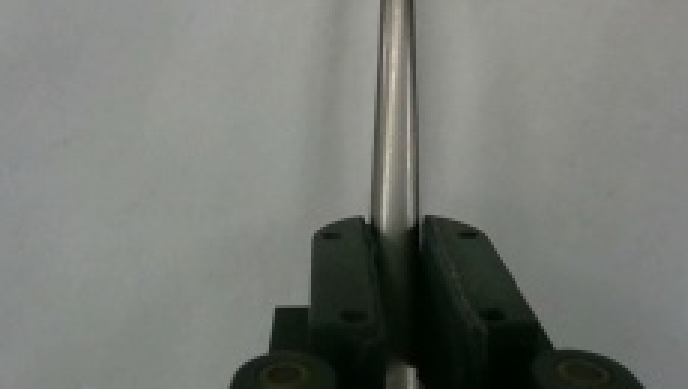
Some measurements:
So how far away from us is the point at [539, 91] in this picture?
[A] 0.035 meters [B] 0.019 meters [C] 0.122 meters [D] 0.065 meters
[C] 0.122 meters

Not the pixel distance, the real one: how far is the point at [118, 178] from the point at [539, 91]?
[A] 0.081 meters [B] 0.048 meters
[A] 0.081 meters

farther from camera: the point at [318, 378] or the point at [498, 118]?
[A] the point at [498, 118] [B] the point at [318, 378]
[A] the point at [498, 118]

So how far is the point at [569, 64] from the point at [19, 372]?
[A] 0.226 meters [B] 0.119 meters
[B] 0.119 meters

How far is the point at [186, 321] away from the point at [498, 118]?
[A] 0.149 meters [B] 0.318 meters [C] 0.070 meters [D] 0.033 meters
[C] 0.070 meters

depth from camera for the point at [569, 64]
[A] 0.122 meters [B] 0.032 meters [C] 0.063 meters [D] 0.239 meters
[A] 0.122 meters

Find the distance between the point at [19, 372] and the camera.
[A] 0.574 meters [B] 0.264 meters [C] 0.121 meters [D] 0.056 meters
[C] 0.121 meters

